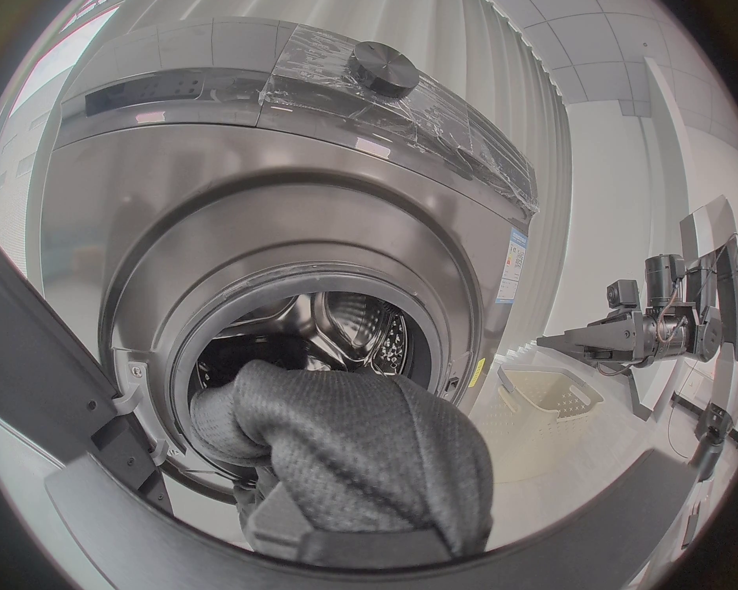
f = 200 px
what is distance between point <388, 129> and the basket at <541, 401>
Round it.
roughly 101 cm
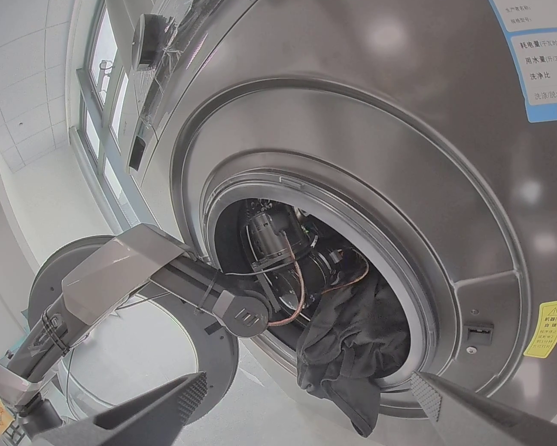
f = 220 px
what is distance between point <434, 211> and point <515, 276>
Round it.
roughly 6 cm
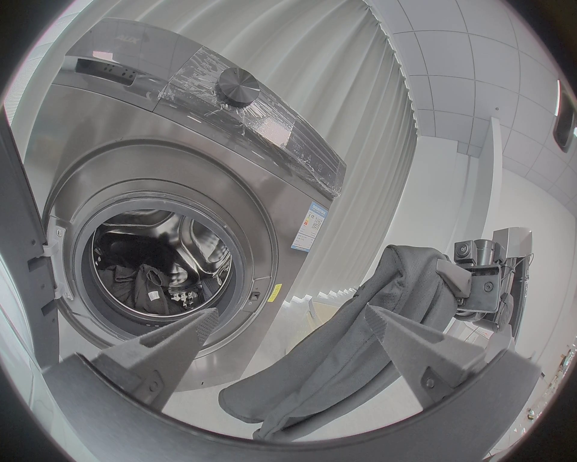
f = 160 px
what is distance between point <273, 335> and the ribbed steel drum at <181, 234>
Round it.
roughly 73 cm
